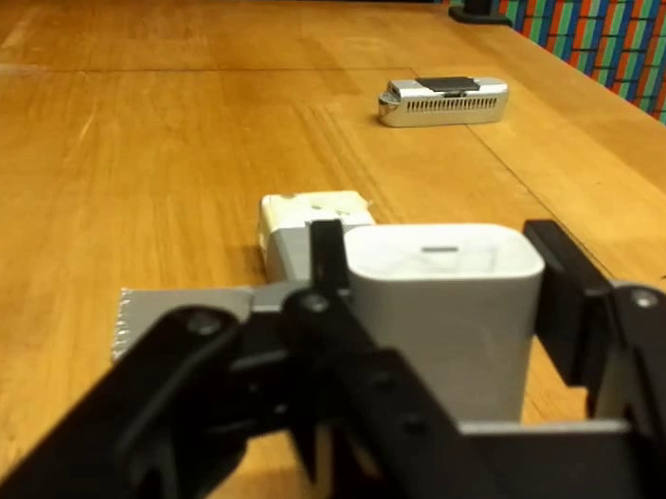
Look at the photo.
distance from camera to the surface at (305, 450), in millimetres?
Looks like 119 millimetres.

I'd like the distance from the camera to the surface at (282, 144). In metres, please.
The camera is 0.408 metres from the surface at (282, 144).

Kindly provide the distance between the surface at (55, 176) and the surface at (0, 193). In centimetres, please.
I get 2.9 centimetres.

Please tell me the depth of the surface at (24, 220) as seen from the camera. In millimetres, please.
Close to 315 millimetres.

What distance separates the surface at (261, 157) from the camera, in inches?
15.4 inches from the camera.

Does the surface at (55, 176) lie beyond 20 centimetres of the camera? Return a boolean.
true

